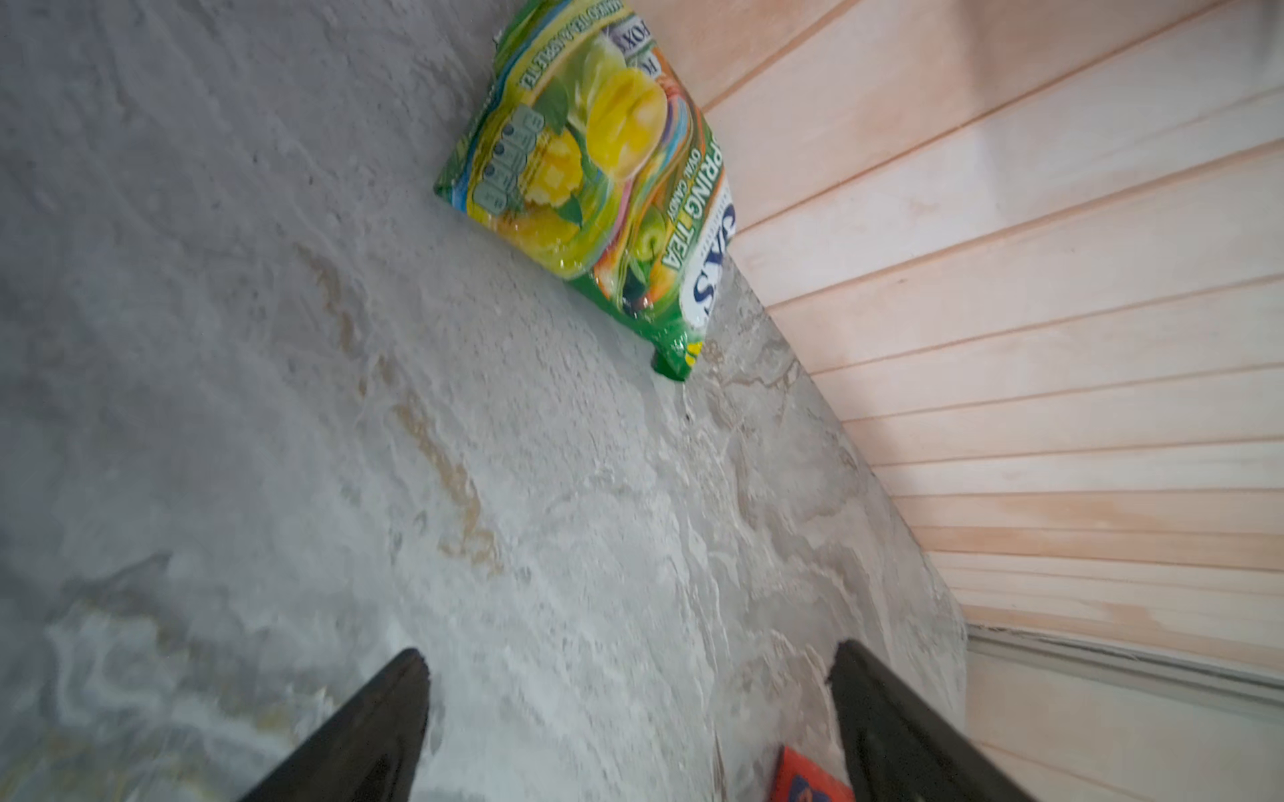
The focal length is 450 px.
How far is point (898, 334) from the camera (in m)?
0.32
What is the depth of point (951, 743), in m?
0.07
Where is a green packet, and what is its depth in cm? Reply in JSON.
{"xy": [582, 168], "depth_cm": 18.4}
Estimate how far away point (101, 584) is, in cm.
10.7
